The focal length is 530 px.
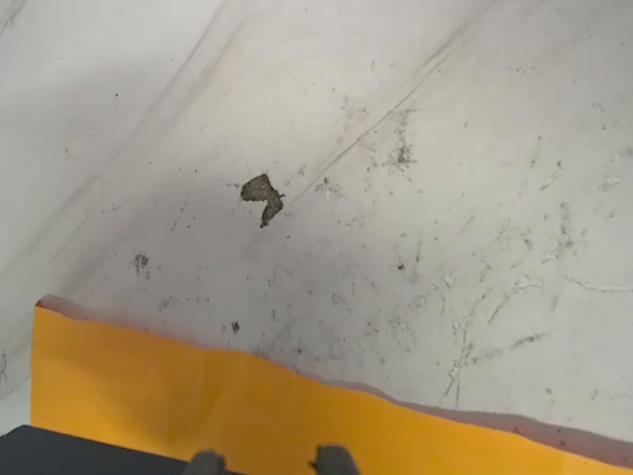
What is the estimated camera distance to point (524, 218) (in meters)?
0.220

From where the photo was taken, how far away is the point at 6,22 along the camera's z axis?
1.688ft

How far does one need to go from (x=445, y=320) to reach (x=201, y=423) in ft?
0.555

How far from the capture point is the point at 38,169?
1.528 ft

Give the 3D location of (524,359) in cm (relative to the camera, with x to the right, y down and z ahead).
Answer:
(7.9, 4.2, 22.2)

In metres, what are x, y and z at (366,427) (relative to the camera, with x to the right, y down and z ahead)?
(0.021, 0.080, 0.263)

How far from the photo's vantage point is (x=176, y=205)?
34.6 cm

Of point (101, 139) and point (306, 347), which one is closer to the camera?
point (306, 347)

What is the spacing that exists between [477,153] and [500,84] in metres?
0.028

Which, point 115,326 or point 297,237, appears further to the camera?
point 115,326

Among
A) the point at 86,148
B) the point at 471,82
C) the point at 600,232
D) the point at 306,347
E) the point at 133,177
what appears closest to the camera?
the point at 600,232

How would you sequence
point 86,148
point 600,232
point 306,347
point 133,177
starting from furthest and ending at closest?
point 86,148
point 133,177
point 306,347
point 600,232

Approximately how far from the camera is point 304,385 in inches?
11.15

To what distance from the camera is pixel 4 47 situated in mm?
517

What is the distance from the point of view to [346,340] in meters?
0.270

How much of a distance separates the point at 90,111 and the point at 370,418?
0.310 metres

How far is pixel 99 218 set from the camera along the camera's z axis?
40.2 centimetres

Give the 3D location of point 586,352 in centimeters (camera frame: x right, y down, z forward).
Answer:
(9.6, 3.7, 21.0)

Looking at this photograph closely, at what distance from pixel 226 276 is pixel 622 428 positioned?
19.9 centimetres

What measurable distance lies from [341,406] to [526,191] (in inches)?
5.02

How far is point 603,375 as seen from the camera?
207mm

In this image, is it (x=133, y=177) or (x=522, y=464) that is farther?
(x=133, y=177)

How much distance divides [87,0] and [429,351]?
37.5 centimetres
